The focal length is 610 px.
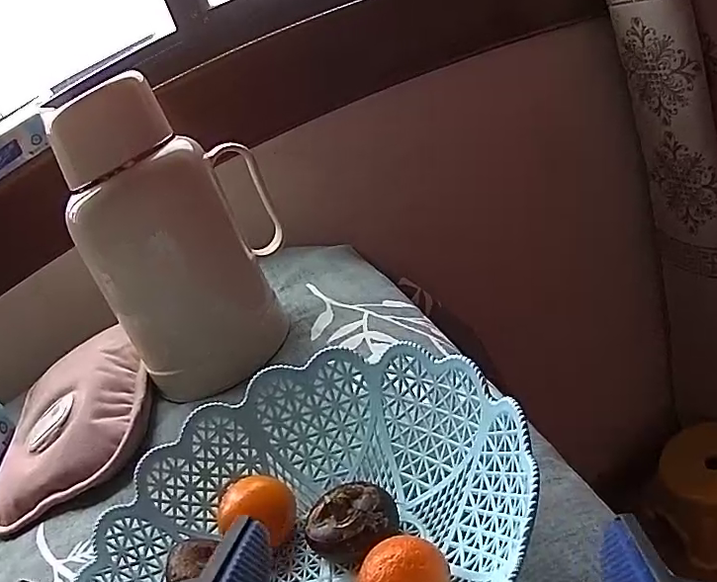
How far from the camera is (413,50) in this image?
0.702 m

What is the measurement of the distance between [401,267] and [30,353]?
1.576ft

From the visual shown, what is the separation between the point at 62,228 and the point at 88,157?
11.21 inches

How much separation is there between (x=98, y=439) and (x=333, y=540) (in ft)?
0.753

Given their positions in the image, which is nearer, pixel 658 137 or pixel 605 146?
pixel 658 137

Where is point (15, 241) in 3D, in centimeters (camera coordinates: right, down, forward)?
(-40.0, -6.9, 62.9)

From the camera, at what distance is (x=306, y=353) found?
17.36 inches

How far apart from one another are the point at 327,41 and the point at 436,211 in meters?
0.256

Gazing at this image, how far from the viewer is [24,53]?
70.1 cm

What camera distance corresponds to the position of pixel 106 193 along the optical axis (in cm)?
40.0

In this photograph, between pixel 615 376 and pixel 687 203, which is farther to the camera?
pixel 615 376

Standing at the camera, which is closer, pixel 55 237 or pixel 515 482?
pixel 515 482

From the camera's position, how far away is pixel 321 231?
2.425 feet

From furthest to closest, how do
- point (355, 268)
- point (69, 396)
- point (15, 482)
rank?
point (355, 268)
point (69, 396)
point (15, 482)

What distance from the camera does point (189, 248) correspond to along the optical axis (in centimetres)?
42.7

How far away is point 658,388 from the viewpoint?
98.2 cm

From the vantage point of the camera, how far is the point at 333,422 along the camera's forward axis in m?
0.317

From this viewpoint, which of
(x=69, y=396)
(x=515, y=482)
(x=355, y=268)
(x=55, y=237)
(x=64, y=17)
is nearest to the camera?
(x=515, y=482)

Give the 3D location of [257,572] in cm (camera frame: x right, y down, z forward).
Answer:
(-2.1, 5.4, 10.9)

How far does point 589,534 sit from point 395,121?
591 millimetres

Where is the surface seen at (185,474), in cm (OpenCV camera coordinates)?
(-9.5, 9.6, 30.9)

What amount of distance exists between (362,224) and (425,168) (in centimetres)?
10.7

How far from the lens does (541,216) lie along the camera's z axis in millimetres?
818
